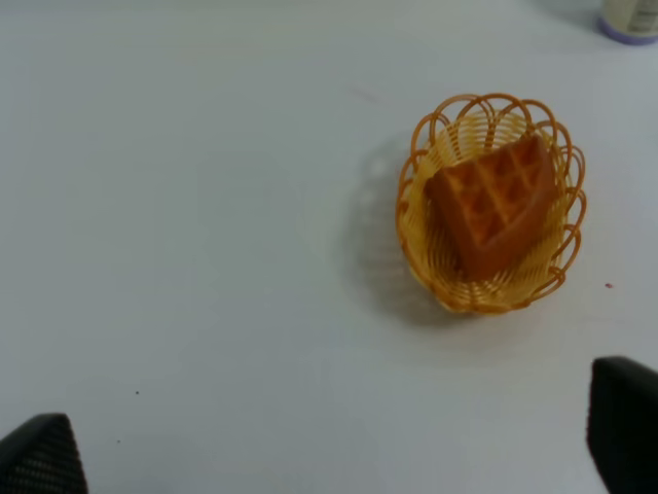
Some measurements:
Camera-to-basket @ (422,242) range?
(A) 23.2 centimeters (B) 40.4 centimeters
B
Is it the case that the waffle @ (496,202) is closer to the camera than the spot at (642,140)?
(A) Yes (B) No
A
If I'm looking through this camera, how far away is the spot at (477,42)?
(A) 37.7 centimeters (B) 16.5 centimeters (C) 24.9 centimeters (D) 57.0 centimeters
D
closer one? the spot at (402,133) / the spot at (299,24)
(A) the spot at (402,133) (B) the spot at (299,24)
A
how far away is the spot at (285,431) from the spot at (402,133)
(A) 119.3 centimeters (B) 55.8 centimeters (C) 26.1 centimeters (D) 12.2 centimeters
C
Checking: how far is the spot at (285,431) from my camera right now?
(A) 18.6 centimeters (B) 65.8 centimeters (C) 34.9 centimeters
C
